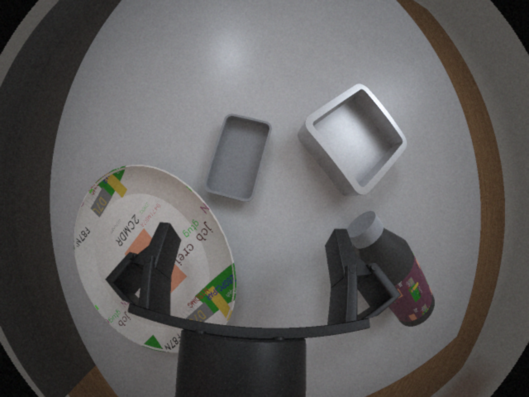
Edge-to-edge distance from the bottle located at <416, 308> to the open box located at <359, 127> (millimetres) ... 15
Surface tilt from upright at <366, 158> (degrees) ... 90
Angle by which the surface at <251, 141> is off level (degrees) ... 0
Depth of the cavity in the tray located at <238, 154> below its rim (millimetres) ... 8
